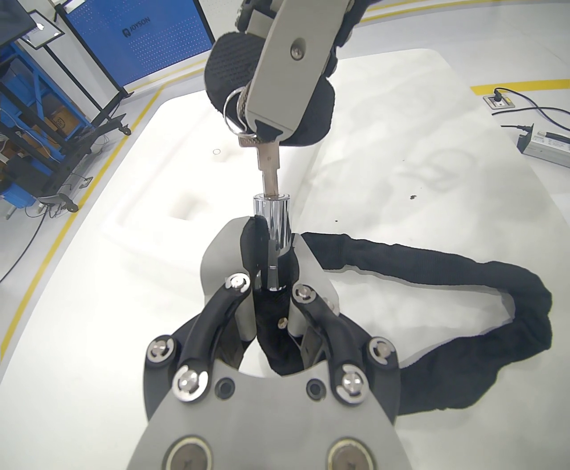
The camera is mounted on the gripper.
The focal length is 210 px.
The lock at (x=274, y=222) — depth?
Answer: It's roughly 11.0 centimeters from the lens.
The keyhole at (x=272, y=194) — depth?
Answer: It's roughly 11.4 centimeters from the lens.
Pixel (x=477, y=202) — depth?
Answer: It's roughly 19.1 centimeters from the lens.
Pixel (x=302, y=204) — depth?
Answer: It's roughly 24.4 centimeters from the lens.
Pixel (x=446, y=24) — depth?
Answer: It's roughly 147.9 centimeters from the lens.
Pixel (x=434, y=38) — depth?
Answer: It's roughly 142.0 centimeters from the lens.
